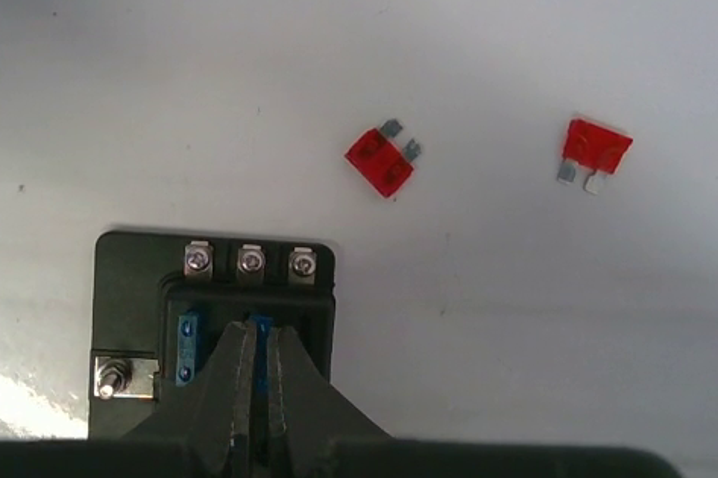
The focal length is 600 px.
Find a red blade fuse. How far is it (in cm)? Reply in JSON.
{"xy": [597, 147], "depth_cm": 18.3}
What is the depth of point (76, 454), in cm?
3.3
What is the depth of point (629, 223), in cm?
18.8
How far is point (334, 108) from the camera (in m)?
0.179
